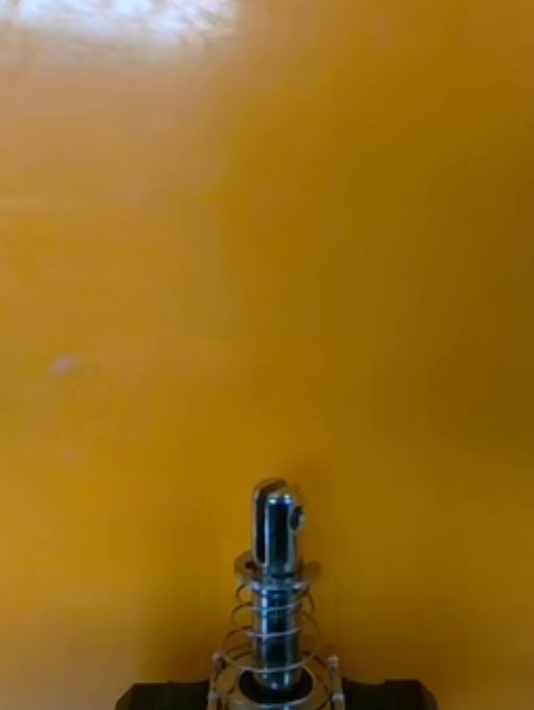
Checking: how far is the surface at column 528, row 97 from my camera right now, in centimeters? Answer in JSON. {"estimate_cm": 9.1}
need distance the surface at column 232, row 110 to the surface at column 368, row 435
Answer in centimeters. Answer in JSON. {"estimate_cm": 4.2}
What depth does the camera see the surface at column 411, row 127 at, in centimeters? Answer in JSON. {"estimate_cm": 9.2}
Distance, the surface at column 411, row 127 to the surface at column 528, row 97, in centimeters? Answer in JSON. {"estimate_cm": 1.4}
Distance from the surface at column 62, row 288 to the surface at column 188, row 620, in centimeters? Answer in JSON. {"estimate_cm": 4.6}
